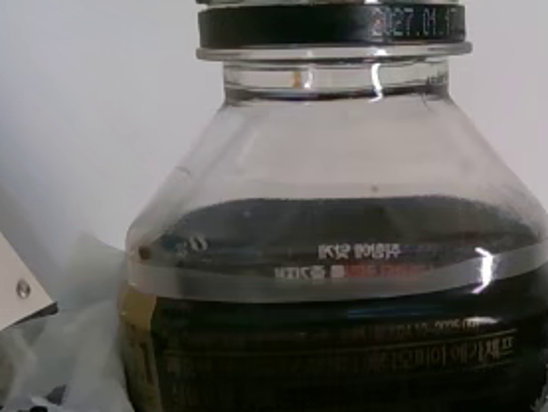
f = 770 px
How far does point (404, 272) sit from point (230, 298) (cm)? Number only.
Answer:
2.0
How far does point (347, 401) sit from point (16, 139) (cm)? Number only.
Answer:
58.2
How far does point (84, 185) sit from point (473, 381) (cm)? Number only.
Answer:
59.6
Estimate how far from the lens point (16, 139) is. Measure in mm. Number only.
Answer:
630
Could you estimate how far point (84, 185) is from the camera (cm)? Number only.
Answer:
65.8
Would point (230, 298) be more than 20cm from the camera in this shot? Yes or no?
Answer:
no
